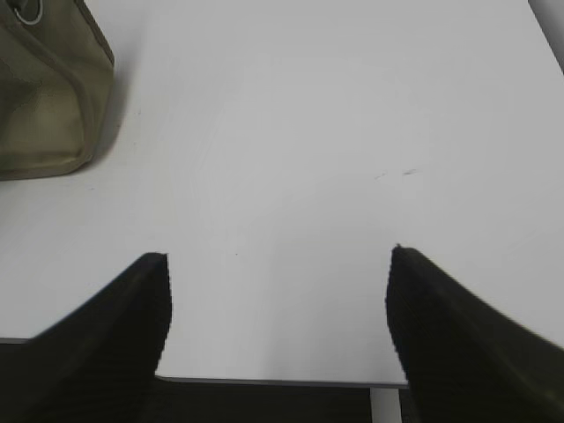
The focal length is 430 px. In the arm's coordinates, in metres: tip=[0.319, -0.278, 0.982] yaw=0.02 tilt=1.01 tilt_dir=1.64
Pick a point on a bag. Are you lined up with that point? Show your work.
Bag: pixel (45, 97)
Where the gripper would land, going straight down: (299, 404)
Error right in the picture ≈ -0.210 m
Error up in the picture ≈ 0.239 m
Picture right, in the arm's axes = (cos(yaw), sin(yaw)) = (cos(0.02), sin(0.02)) = (1.000, 0.020)
Picture up, in the arm's axes = (-sin(yaw), cos(yaw)) = (-0.020, 1.000)
Move = error right × picture right + error up × picture up = -0.210 × (1.000, 0.020) + 0.239 × (-0.020, 1.000) = (-0.215, 0.235) m
Target = tip + move = (0.319, -0.278) + (-0.215, 0.235) = (0.104, -0.043) m
Length of the move = √((-0.215)² + 0.235²) = 0.319 m
Lined up (within 0.02 m)? 0.319 ≥ 0.02, so no
